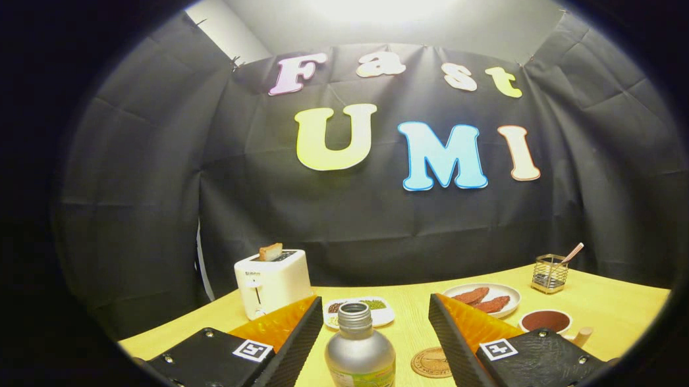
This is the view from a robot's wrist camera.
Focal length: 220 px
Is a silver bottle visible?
Yes.
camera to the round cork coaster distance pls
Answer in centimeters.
18 cm.
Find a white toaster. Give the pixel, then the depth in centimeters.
(272, 283), 36 cm
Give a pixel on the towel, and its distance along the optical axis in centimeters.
No towel in view, so I can't say.
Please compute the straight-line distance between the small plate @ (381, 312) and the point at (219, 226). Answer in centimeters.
70 cm.
